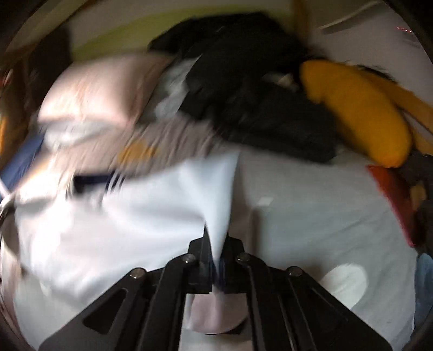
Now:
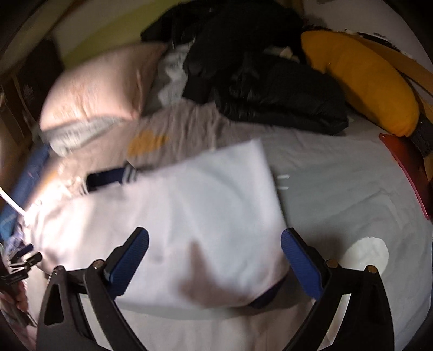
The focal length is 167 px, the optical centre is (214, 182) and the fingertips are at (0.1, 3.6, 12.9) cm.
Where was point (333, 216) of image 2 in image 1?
[312, 241]
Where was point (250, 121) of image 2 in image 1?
[241, 143]
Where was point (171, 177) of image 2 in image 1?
[150, 186]
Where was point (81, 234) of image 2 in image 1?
[59, 234]
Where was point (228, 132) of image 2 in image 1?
[215, 152]
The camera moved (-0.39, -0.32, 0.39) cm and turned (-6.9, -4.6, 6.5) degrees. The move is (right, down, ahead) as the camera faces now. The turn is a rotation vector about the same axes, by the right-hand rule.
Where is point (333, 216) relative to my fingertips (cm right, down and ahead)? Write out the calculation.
Same point in image 1: (312, 241)
Lens distortion: too large to triangulate
Depth by eye ≈ 16.9 cm
Right of the camera ≈ 15.1 cm
Down from the camera ≈ 4.3 cm
Offset = (right, down, depth) − fingertips = (15.1, 4.3, 16.9) − (0.1, 3.6, 12.9) = (15.0, 0.7, 4.0) cm
Is that point where the fingertips would close? no
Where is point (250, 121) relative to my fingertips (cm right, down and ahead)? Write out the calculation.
Same point in image 1: (241, 143)
Lens distortion: small
Without the rotation = (241, 143) rotated by (6.9, 4.6, -6.5) degrees = (250, 116)
Shift in y = 116 − 121 = -5 px, too small to triangulate
Depth by eye ≈ 32.8 cm
Right of the camera ≈ 7.5 cm
Down from the camera ≈ -12.8 cm
Offset = (right, down, depth) − fingertips = (7.5, -12.8, 32.8) − (0.1, 3.6, 12.9) = (7.4, -16.4, 19.9) cm
Is that point where the fingertips would close? no
